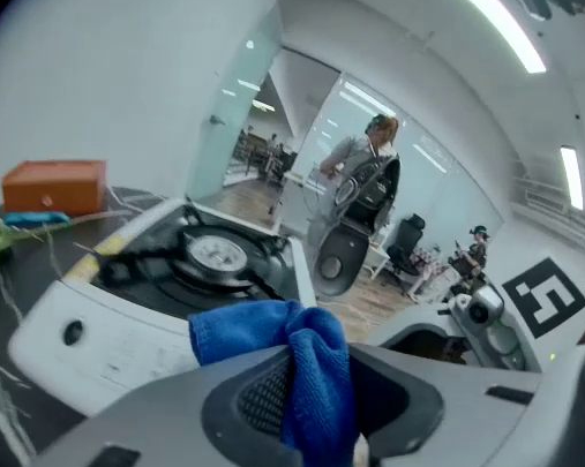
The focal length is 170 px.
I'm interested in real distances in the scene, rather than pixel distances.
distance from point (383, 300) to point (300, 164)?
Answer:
217.6 centimeters
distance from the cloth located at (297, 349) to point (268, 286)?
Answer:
9.5 centimeters
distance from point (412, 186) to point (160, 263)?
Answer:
308.9 centimeters
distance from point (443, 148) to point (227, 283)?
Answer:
331.7 centimeters
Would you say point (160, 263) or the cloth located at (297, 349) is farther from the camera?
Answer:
Point (160, 263)
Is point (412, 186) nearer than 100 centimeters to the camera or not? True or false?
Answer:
False
